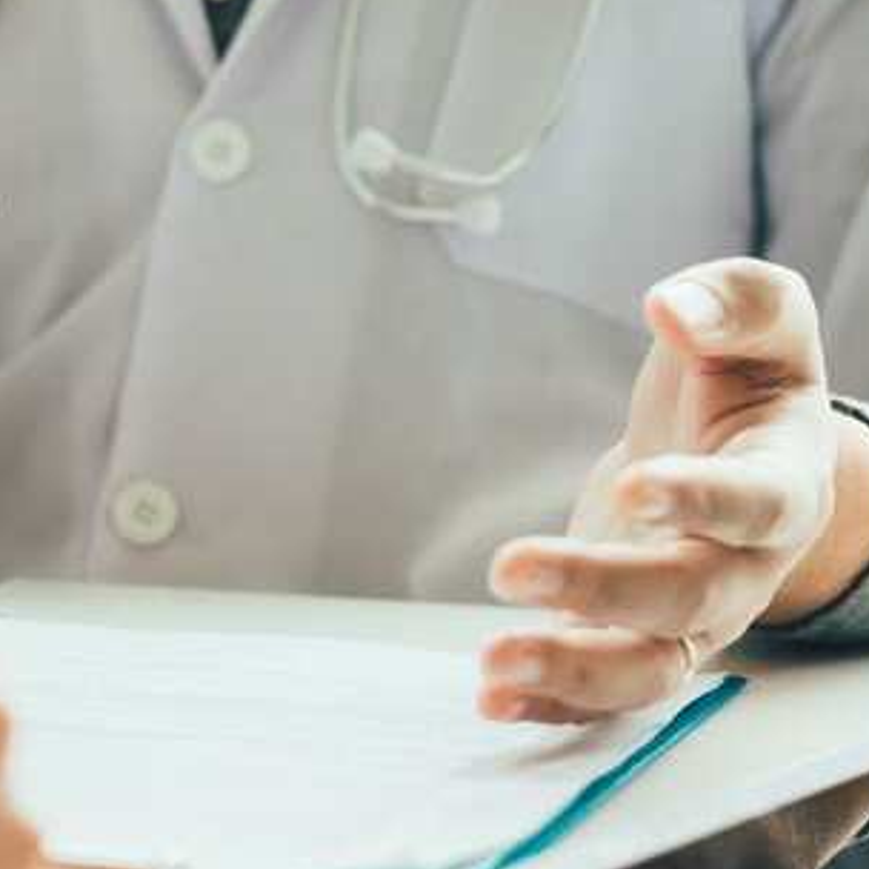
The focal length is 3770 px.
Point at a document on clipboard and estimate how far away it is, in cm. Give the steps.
Pixel: (293, 778)
Endpoints: (12, 761), (721, 704)
Apparent size = sqrt((721 - 12)^2 + (761 - 704)^2) = 711 px
Actual size: about 23.0 cm
Depth = focal length * actual size / apparent size = 3770 * 23.0 / 711 = 122.0 cm
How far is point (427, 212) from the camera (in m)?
1.669
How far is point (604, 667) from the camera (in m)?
1.276
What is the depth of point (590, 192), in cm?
170.0
